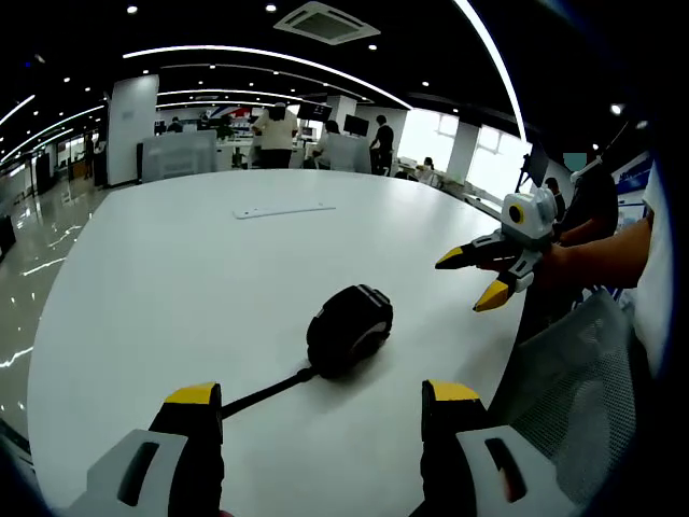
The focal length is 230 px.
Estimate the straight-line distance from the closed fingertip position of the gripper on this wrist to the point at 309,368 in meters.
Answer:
0.114

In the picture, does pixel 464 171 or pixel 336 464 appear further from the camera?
pixel 464 171

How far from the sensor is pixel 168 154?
0.881 metres

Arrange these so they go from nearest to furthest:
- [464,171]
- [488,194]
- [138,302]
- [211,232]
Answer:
[138,302], [211,232], [488,194], [464,171]

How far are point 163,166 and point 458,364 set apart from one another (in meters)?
1.413

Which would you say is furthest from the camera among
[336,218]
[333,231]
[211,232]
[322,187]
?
[322,187]

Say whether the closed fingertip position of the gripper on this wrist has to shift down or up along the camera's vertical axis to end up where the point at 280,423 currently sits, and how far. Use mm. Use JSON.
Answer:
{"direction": "down", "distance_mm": 73}

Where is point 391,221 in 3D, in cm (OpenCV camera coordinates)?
(18.2, -15.5, 65.2)

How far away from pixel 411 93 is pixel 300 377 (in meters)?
6.637

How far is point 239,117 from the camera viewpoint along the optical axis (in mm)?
5087

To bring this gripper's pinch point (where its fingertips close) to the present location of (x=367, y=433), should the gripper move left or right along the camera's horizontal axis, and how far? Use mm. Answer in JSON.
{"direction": "right", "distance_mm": 31}

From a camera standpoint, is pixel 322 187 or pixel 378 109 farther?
pixel 378 109

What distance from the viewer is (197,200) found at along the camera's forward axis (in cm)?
55.5

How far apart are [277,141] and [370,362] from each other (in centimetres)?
309.8

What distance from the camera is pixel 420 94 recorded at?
4149 millimetres

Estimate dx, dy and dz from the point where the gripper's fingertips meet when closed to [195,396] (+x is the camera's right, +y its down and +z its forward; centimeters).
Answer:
(-6.1, -0.6, -4.0)

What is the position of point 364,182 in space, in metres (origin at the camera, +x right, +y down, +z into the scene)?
(0.177, -0.470, 1.108)

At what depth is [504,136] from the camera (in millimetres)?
3386

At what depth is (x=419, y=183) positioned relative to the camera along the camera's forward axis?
1.672 metres

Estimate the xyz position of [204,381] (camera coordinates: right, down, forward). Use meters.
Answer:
(-0.123, 0.105, 0.181)

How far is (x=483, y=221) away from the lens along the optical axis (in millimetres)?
1100

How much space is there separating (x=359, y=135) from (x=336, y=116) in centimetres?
253.0

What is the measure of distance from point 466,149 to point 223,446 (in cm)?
617.7

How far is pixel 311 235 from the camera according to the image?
1.553ft

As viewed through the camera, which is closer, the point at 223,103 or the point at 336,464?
the point at 336,464

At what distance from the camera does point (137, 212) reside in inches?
17.53

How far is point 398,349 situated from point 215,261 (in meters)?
0.303
